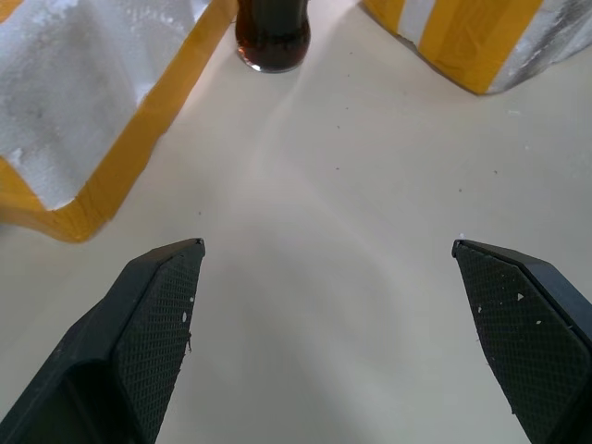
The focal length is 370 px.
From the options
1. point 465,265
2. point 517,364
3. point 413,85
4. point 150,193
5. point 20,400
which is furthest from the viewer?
point 413,85

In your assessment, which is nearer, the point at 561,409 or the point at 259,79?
the point at 561,409

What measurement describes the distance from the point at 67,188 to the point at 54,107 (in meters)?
0.039

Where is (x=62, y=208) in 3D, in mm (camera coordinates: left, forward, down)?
(113, 174, -8)

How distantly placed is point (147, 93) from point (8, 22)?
8.1 centimetres

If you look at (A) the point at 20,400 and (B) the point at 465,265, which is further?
(B) the point at 465,265

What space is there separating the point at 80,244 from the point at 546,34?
314 mm

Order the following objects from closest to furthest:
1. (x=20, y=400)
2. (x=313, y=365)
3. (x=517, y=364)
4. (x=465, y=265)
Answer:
(x=20, y=400), (x=517, y=364), (x=465, y=265), (x=313, y=365)

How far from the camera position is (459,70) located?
10.05 inches

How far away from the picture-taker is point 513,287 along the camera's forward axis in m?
0.076

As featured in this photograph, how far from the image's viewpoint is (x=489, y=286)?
0.086 m

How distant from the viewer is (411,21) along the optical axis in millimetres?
263

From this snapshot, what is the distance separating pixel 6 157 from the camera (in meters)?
0.141

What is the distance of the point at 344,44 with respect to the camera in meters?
0.279

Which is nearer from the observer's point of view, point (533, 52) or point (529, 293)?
point (529, 293)

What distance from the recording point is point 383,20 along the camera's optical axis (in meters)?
0.283

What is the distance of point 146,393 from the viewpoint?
0.066 m

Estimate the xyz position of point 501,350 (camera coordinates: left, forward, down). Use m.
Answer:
(-0.046, 0.080, 0.028)

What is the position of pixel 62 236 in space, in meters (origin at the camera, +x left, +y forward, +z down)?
(0.121, 0.187, 0.006)

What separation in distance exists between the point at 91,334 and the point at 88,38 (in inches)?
5.86

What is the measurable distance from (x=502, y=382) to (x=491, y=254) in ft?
0.094

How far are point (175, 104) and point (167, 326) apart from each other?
0.193 metres

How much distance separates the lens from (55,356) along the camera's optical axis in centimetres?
5.9
